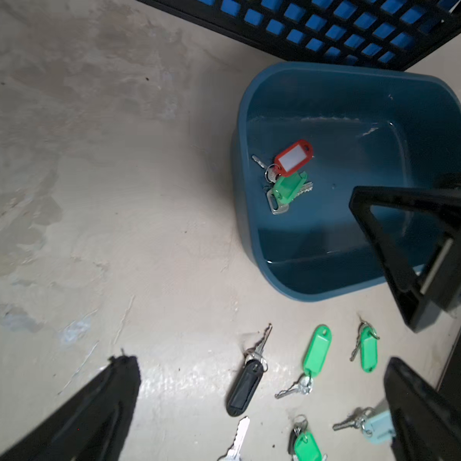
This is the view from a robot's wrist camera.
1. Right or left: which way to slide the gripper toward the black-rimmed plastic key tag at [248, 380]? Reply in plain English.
Looks like left.
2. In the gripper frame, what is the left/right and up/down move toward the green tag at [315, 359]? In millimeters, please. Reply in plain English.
To center the green tag at [315, 359] on the tool axis, the gripper moves 54 millimetres to the right and 141 millimetres down.
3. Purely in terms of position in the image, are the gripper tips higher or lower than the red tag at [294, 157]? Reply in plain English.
The gripper tips are lower in the image.
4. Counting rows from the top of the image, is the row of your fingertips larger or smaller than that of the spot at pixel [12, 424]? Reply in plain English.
The row number is smaller for the fingertips.
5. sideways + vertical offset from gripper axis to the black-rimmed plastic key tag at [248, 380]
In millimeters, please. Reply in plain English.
In the gripper's frame, pointing the fingers straight at the black-rimmed plastic key tag at [248, 380] calls for a shift of 12 millimetres to the left and 135 millimetres down.
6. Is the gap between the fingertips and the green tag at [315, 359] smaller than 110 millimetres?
no
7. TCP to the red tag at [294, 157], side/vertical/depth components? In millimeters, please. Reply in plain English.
Should be 32 millimetres to the right, 29 millimetres up and 186 millimetres forward.
